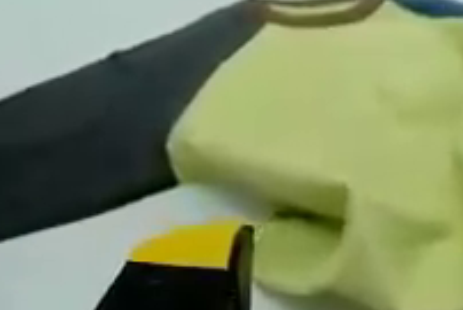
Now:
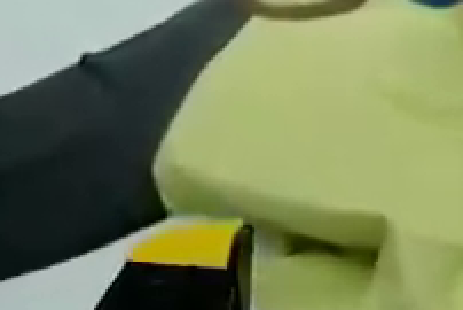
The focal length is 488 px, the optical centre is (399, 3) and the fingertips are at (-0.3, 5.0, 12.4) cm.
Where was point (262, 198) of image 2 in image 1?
[261, 173]
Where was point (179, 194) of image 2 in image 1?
[189, 167]
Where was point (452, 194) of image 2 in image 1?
[429, 179]
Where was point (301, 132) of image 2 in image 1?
[302, 122]
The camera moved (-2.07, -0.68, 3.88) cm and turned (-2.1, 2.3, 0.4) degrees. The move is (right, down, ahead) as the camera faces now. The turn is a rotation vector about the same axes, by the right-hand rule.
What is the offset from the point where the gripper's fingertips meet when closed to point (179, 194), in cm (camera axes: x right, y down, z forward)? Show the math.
Match in image 1: (189, 167)
Lens distortion: too large to triangulate
Estimated depth ~ 20.6 cm
Right of the camera ~ -10.6 cm
Down from the camera ~ 9.2 cm
From the fingertips = (right, down, depth) - fingertips = (-10.6, 9.2, 20.6) - (-0.3, 5.0, 12.4) = (-10.3, 4.2, 8.2) cm
Is that point where the fingertips would close? no
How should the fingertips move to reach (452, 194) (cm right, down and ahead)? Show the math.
Match in image 1: (429, 179)
Lens distortion: large, but it has little effect on this depth
With the camera's turn undone = (429, 179) rotated by (2.1, -2.3, -0.4) degrees = (410, 159)
Parallax in x = 410 - 452 = -42 px
Pixels from centre = 410 - 399 = 11 px
Depth = (focal length * move right - pixels from centre * move ahead) / parallax = (488 * (-2.07) - 11 * 3.88) / (-42) = (-1010.16 - 42.68) / (-42) = -1052.84 / (-42) = 25.1 cm
Right of the camera ~ 2.9 cm
Down from the camera ~ 10.4 cm
From the fingertips = (right, down, depth) - fingertips = (2.9, 10.4, 25.1) - (-0.3, 5.0, 12.4) = (3.2, 5.4, 12.7) cm
Is that point where the fingertips would close? no
